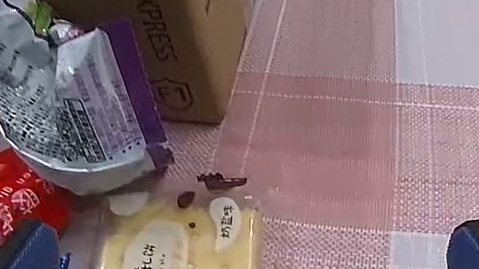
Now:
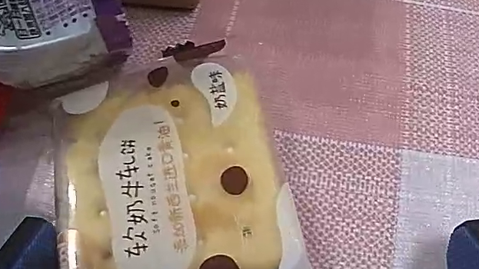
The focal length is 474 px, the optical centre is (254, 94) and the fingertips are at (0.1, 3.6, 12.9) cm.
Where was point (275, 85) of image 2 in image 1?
[285, 184]
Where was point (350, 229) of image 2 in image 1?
out of view
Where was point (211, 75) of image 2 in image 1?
[224, 208]
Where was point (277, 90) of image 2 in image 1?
[287, 187]
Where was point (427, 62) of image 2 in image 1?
[413, 156]
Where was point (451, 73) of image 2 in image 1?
[433, 163]
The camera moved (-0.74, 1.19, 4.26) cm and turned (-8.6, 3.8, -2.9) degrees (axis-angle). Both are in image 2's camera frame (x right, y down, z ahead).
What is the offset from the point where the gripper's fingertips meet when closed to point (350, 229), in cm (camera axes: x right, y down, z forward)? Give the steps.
In image 1: out of view, so can't triangulate
Depth by eye ≈ 13.5 cm
Right of the camera ≈ 2.9 cm
Down from the camera ≈ 4.0 cm
From the fingertips = (right, down, depth) - fingertips = (2.9, 4.0, 13.5) - (0.1, 3.6, 12.9) = (2.8, 0.4, 0.6) cm
Is that point where the fingertips would close? maybe
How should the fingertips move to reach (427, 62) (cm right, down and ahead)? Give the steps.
In image 1: (413, 156)
Lens distortion: small
Corrected for the turn = (413, 156) rotated by (8.6, -3.8, 2.9) degrees = (376, 91)
Disparity in x = 376 - 427 = -51 px
Pixels from centre = 376 - 254 = 122 px
Depth = (focal length · move right - pixels from centre · move ahead) / disparity = (474 · (-0.74) - 122 · 4.26) / (-51) = (-350.76 - 519.72) / (-51) = -870.48 / (-51) = 17.1 cm
Right of the camera ≈ 6.6 cm
Down from the camera ≈ -1.2 cm
From the fingertips = (right, down, depth) - fingertips = (6.6, -1.2, 17.1) - (0.1, 3.6, 12.9) = (6.5, -4.8, 4.2) cm
Is that point where the fingertips would close? no
